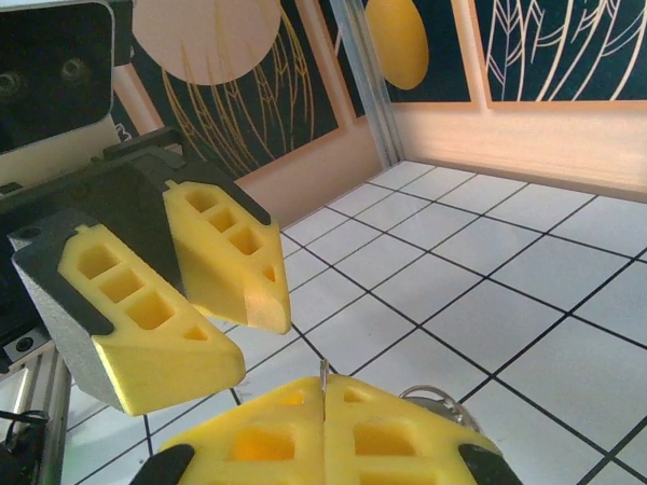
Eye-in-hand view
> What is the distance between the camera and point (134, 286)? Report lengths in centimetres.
About 12.4 cm.
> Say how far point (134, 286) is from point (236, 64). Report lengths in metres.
About 0.705 m.
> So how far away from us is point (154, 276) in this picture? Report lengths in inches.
About 4.9 in.
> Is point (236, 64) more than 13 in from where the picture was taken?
Yes.
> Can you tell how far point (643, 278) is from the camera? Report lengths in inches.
About 15.9 in.
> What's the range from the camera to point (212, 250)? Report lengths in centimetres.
About 14.5 cm.
